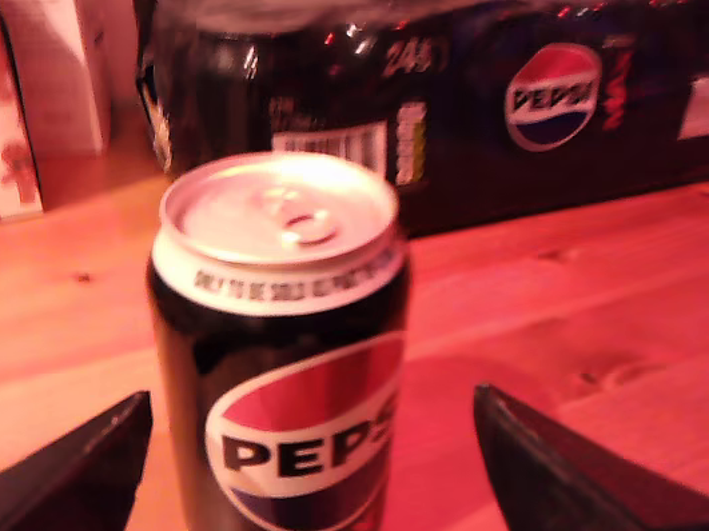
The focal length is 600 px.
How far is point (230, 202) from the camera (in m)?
0.14
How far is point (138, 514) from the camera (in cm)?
20.0
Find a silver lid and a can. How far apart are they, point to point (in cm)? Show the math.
Silver lid: at (262, 210), depth ~ 13.8 cm
Can: at (279, 263), depth ~ 11.8 cm
Offset in the image plane ~ 1.3 cm
Depth offset = 13.8 - 11.8 = 2.0 cm
Total distance = sqrt(offset in the image plane**2 + depth offset**2) = sqrt(1.3**2 + 2.0**2) = 2.4 cm
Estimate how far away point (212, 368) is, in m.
0.13
